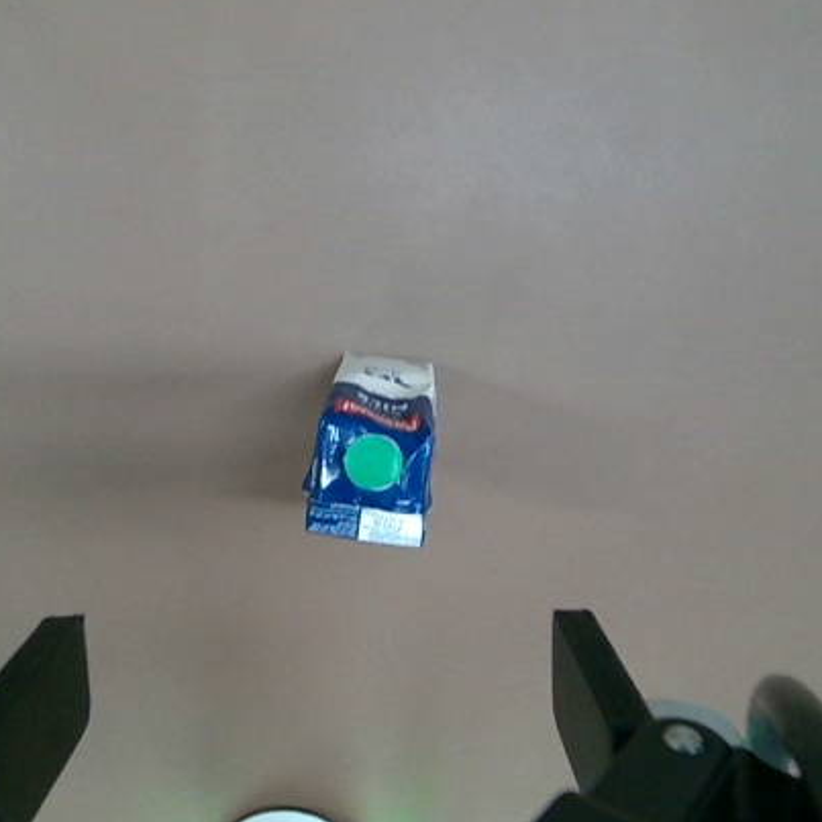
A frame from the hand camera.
The separation between the fingertips and the milk measures 30.2 centimetres.
